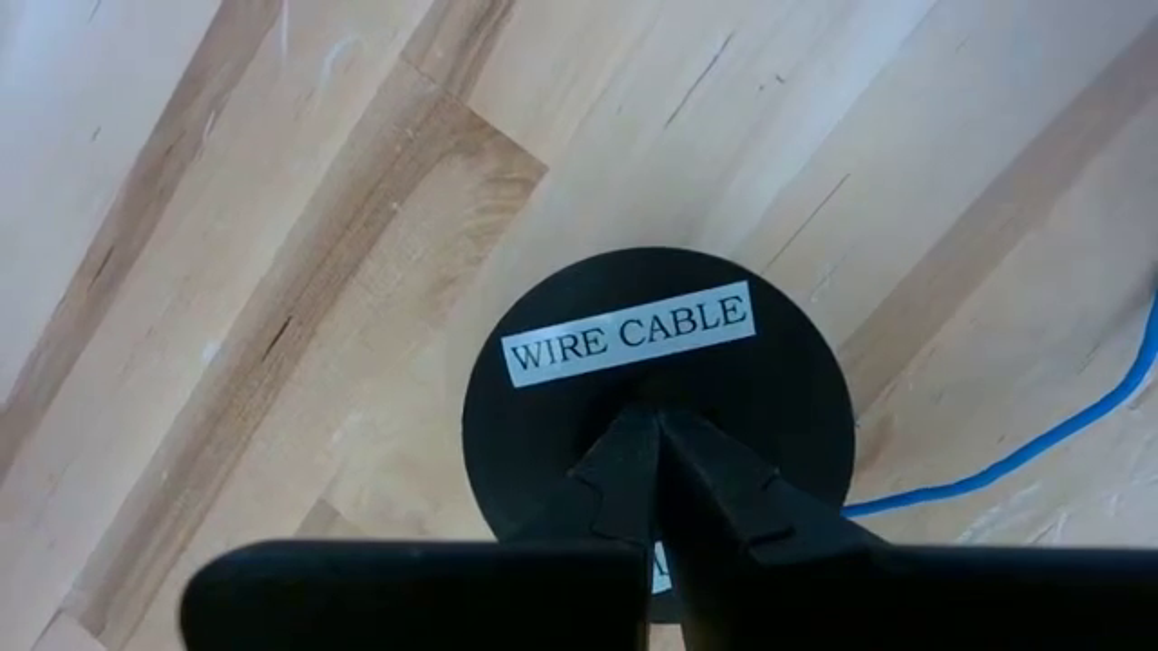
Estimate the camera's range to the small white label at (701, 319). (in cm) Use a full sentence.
The small white label at (701, 319) has a depth from the camera of 11 cm.
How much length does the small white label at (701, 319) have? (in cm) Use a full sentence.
The actual length of the small white label at (701, 319) is close to 5 cm.
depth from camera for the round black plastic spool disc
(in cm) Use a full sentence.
By my estimate, the round black plastic spool disc is 12 cm from the camera.
